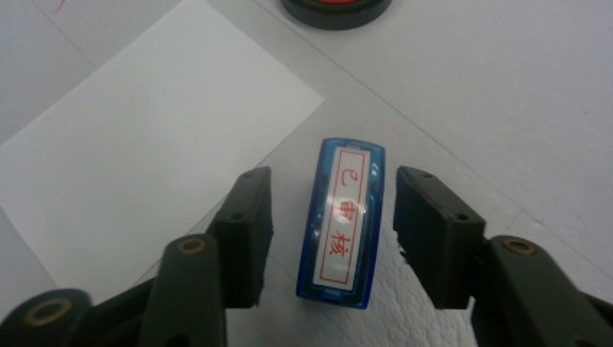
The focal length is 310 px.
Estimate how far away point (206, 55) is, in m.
0.170
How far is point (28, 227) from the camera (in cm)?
14.6
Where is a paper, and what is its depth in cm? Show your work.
Pixel: (130, 156)
Opposite edges: (31, 249), (249, 41)
Span in the image = sqrt((249 - 31)^2 + (249 - 41)^2) = 301 px
Physical span: about 14.6 cm
Depth = focal length * physical span / span in the image = 310 * 14.6 / 301 = 15.0 cm
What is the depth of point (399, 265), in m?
0.132
